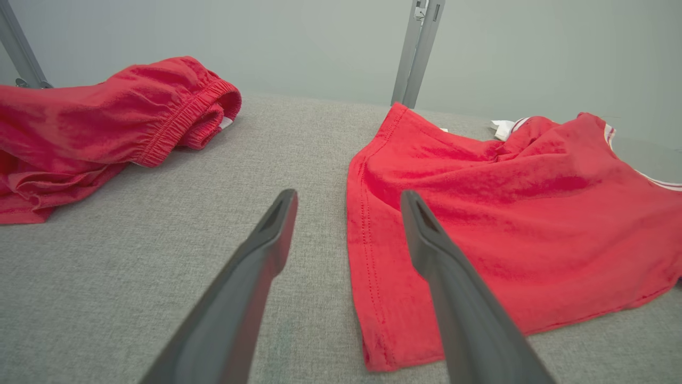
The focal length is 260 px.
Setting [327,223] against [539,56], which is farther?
[539,56]

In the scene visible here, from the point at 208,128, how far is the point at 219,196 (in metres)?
0.084

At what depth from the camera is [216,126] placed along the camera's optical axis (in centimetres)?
26.5

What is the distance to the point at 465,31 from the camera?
0.631 meters

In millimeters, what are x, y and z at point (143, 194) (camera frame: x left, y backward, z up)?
(167, -215, -9)

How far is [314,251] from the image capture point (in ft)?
0.625

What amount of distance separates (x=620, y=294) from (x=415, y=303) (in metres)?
0.150

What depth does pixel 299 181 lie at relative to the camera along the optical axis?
244 mm

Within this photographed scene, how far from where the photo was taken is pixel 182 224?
0.197 m

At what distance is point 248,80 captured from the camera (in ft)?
2.303

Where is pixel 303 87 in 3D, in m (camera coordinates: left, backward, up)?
(0.102, -0.715, 0.264)

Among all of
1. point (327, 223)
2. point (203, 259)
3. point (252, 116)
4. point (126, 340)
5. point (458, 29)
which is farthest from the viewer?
point (458, 29)

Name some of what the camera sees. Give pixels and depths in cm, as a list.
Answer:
- garment [506,213]: 22.1 cm

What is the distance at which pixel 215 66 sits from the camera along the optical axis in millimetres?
677

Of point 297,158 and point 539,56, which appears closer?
point 297,158

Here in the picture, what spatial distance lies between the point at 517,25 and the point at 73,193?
34.04 inches

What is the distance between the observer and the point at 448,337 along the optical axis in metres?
0.063

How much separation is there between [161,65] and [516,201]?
0.351m
